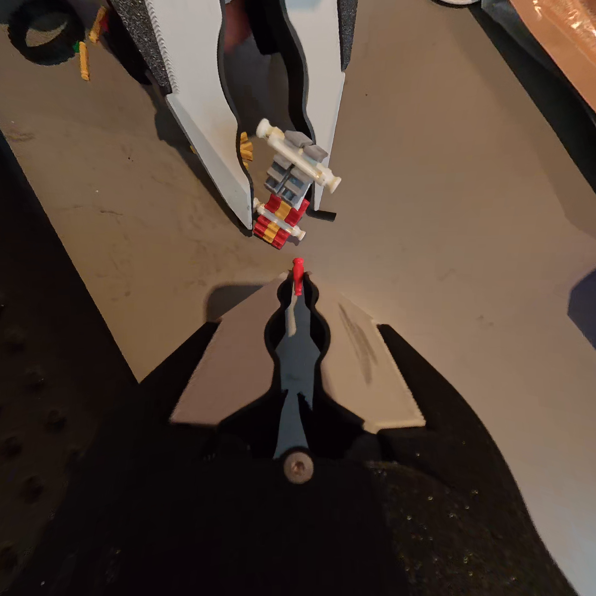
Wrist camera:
What depth does the camera see the spot at pixel (x=124, y=148) at?
[A] 2.2 inches [B] 3.8 inches [C] 11.6 inches [D] 6.6 inches
-> D
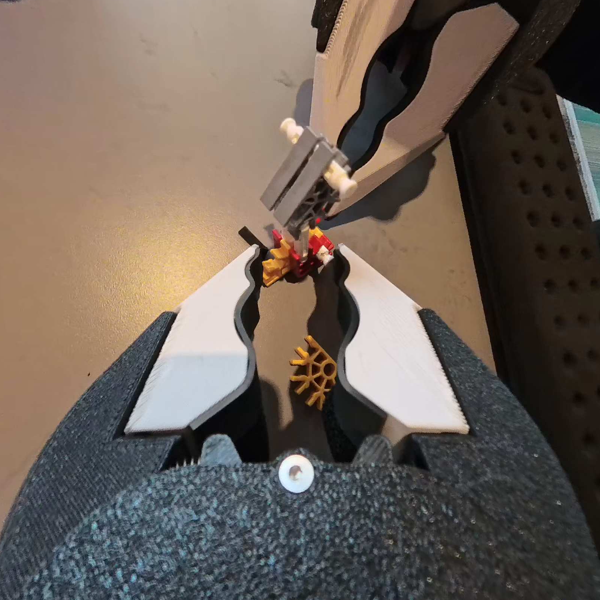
What depth does the camera see the spot at pixel (x=266, y=49) at?
[A] 3.0 inches [B] 4.5 inches [C] 6.7 inches
-> C
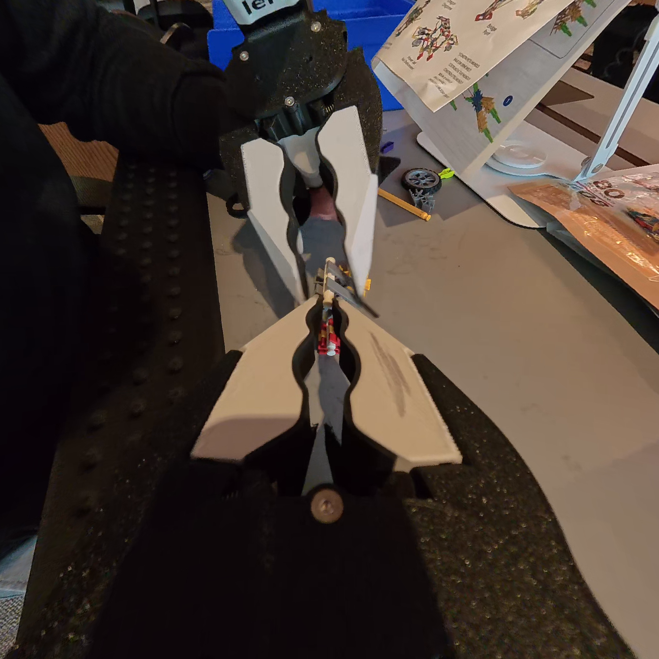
What depth does the camera see the spot at pixel (x=326, y=124) at?
[A] 9.3 inches [B] 6.0 inches
-> B
